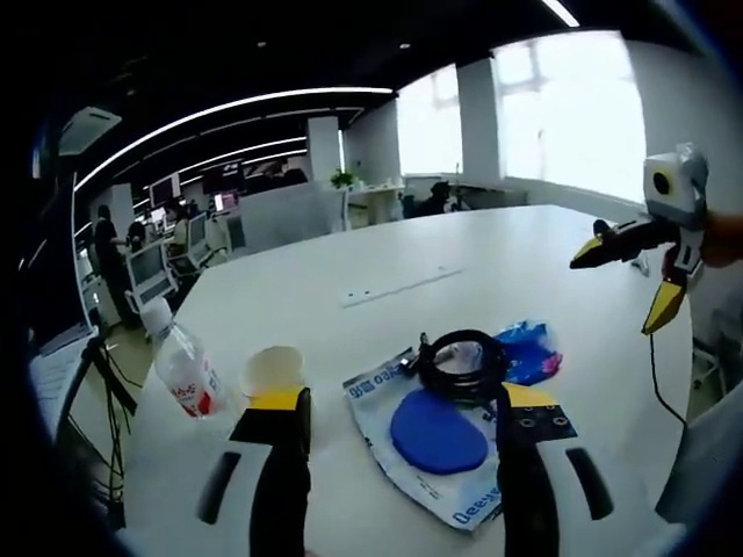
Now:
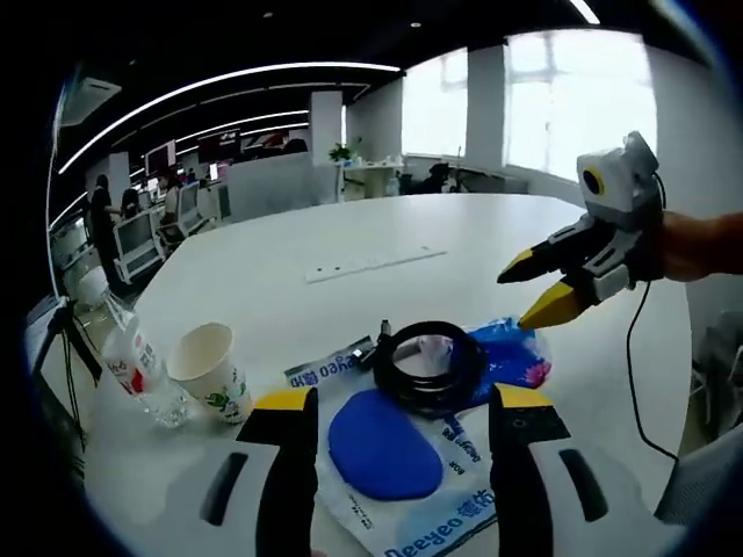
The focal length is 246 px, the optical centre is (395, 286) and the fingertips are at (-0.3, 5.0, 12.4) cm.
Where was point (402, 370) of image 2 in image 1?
[444, 371]
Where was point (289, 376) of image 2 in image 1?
[347, 386]
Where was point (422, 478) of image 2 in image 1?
[471, 454]
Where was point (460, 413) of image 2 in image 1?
[493, 401]
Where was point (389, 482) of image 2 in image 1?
[446, 459]
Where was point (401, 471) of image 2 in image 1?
[454, 450]
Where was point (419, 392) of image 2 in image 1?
[459, 387]
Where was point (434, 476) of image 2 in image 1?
[481, 451]
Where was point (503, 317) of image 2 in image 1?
[518, 322]
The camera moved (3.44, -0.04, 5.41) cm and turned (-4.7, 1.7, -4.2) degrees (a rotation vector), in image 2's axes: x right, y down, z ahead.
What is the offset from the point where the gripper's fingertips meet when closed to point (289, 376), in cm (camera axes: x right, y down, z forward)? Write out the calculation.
Match in image 1: (347, 386)
Lens distortion: too large to triangulate
Depth by eye ≈ 21.7 cm
Right of the camera ≈ -10.5 cm
Down from the camera ≈ 9.0 cm
Offset = (right, down, depth) - fingertips = (-10.5, 9.0, 21.7) - (-0.3, 5.0, 12.4) = (-10.2, 4.0, 9.3) cm
Would the fingertips close on that exact spot? no
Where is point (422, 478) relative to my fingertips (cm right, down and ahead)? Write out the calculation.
Match in image 1: (471, 454)
Lens distortion: too large to triangulate
Depth by eye ≈ 14.2 cm
Right of the camera ≈ 2.0 cm
Down from the camera ≈ 14.4 cm
Offset = (right, down, depth) - fingertips = (2.0, 14.4, 14.2) - (-0.3, 5.0, 12.4) = (2.3, 9.4, 1.8) cm
Would the fingertips close on that exact spot? no
